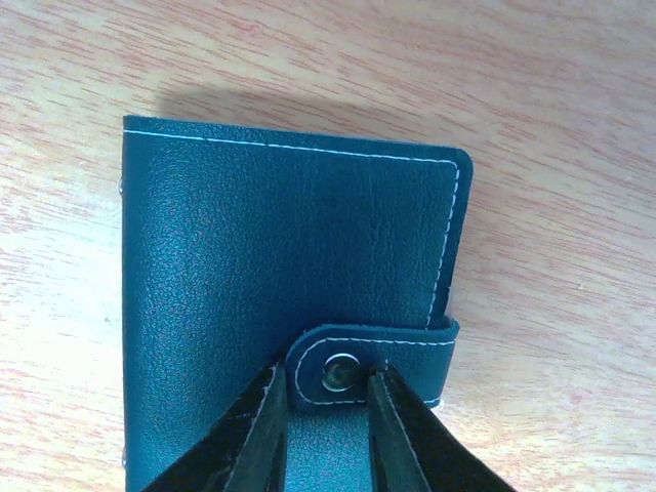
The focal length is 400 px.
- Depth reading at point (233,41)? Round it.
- 9 cm, roughly.
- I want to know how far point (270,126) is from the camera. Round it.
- I'd say 10 cm.
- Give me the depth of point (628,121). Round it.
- Depth: 10 cm.
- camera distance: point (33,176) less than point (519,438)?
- yes
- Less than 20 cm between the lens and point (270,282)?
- yes
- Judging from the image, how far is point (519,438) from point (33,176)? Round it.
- They're about 16 cm apart.
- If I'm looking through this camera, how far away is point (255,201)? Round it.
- I'd say 8 cm.
